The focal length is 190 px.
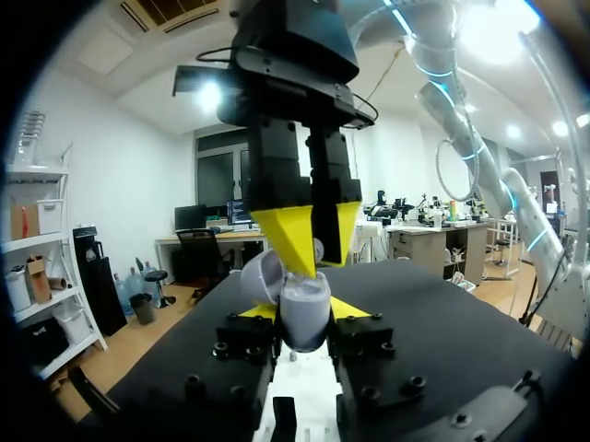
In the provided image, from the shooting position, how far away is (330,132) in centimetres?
10.5

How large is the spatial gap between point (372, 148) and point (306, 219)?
303.3 cm

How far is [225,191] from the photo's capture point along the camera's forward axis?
306.2cm

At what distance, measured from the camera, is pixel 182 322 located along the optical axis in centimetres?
32.3

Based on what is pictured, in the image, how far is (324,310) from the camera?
3.31 inches

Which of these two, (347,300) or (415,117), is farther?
(415,117)

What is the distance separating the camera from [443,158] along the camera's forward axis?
246.2 centimetres

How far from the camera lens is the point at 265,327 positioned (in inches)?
2.92

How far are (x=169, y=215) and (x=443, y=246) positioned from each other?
3483mm

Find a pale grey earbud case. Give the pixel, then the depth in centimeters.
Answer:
[309,312], 8.1 centimeters

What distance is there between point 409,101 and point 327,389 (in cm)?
328.4

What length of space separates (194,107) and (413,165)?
3.357 m

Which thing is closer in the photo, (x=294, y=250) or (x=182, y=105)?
(x=294, y=250)

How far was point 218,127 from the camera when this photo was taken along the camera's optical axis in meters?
2.813

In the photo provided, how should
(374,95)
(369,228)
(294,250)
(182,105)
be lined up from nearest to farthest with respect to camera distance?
(294,250) < (369,228) < (182,105) < (374,95)

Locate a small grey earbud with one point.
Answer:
(319, 247)

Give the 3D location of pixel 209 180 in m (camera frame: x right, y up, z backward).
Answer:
(-1.643, 0.776, -3.054)

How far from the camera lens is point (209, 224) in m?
2.821

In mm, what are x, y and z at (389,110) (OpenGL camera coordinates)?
(1389, 1855, -2525)
